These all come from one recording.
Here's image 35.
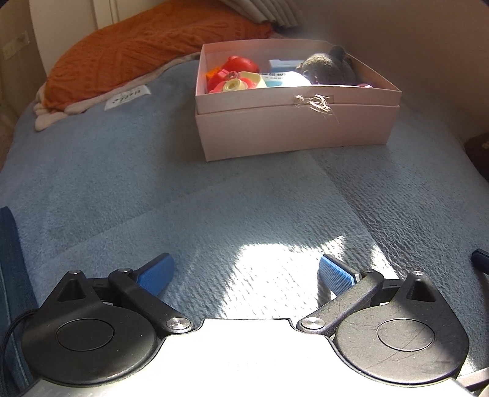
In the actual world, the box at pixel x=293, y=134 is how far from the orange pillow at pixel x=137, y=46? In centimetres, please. 42.7
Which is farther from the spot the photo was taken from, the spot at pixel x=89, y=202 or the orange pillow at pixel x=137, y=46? orange pillow at pixel x=137, y=46
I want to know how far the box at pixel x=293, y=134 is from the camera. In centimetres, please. 19.8
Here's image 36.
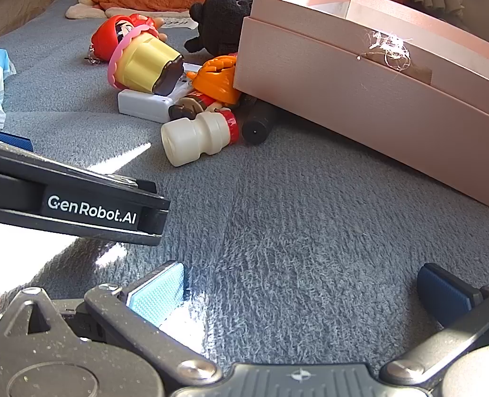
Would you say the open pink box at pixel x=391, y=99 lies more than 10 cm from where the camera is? yes
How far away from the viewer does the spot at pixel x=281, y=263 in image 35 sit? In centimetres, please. 14.5
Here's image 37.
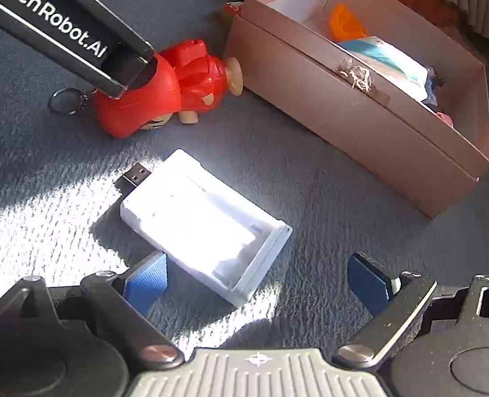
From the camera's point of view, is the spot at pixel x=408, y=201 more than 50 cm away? no
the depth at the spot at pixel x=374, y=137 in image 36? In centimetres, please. 19.2
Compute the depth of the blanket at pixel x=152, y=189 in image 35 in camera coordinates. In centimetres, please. 18.9
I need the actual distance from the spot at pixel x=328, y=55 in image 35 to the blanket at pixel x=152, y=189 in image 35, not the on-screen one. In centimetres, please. 22.6
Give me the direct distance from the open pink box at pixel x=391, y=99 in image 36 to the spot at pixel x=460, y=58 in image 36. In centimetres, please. 19.3
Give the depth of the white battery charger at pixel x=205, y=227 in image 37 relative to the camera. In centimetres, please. 17.1
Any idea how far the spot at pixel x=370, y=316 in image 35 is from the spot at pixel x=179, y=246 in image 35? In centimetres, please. 12.9
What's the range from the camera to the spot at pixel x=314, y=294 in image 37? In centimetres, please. 17.0
